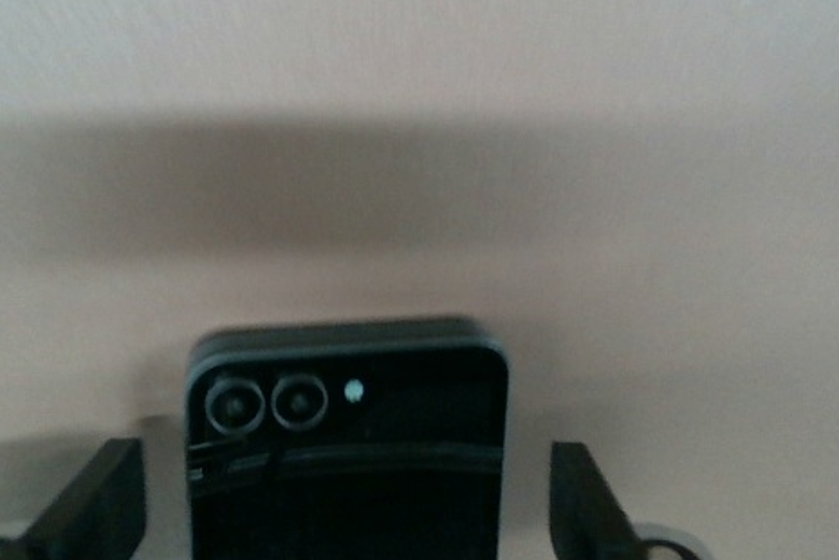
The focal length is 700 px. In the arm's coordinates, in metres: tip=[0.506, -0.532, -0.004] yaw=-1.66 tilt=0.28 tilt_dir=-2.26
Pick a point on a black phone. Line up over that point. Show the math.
Black phone: at (343, 443)
Going straight down, the gripper lands at: (347, 458)
Error right in the image ≈ -0.003 m
Error up in the image ≈ 0.011 m
Image right, in the arm's axes = (cos(yaw), sin(yaw)) = (cos(-1.66), sin(-1.66)) = (-0.089, -0.996)
Image up, in the arm's axes = (-sin(yaw), cos(yaw)) = (0.996, -0.089)
Move = error right × image right + error up × image up = -0.003 × (-0.089, -0.996) + 0.011 × (0.996, -0.089) = (0.011, 0.002) m
Goal = tip + move = (0.506, -0.532) + (0.011, 0.002) = (0.517, -0.530) m
Length of the move = √(0.011² + 0.002²) = 0.011 m
Lined up to begin with (within 0.02 m)? 0.011 < 0.02, so yes
